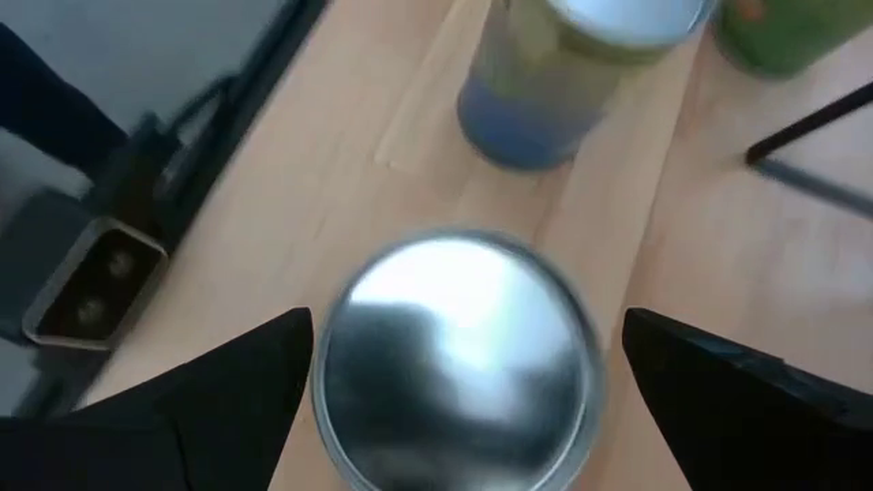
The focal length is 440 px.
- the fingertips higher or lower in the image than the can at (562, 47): Lower
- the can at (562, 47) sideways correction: 3.0 cm right
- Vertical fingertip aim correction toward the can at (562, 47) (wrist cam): Up
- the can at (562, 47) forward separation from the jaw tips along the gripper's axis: 5.5 cm
